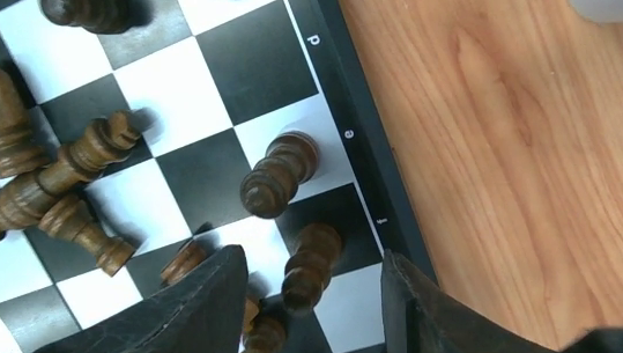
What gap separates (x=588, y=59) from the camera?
0.534ft

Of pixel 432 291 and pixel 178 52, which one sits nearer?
pixel 432 291

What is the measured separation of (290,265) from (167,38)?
8.5 cm

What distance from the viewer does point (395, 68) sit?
0.568 feet

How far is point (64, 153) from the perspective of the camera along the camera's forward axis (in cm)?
16.6

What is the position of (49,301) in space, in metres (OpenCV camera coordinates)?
(-0.106, 0.051, 0.202)

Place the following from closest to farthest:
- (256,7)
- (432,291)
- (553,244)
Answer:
(432,291) < (256,7) < (553,244)

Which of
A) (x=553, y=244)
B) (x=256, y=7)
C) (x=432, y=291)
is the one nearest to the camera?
(x=432, y=291)

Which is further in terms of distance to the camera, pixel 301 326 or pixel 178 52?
pixel 301 326

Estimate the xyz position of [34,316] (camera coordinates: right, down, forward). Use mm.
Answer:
(-114, 58, 205)

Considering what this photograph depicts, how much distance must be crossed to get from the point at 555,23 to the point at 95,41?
15.2 centimetres

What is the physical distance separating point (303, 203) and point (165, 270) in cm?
5.4

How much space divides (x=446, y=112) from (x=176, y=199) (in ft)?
0.33

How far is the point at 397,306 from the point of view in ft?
0.34

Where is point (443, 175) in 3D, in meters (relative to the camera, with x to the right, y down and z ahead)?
(0.049, 0.000, 0.181)

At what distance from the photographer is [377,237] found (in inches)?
6.85

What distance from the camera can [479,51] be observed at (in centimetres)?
16.8

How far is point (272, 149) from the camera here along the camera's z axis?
16.2 centimetres

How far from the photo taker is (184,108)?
0.17 m

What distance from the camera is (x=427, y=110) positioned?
0.17m

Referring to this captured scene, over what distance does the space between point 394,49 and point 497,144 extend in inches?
1.95

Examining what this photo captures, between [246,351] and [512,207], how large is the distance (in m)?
0.11

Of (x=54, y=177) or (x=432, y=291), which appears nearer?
(x=432, y=291)
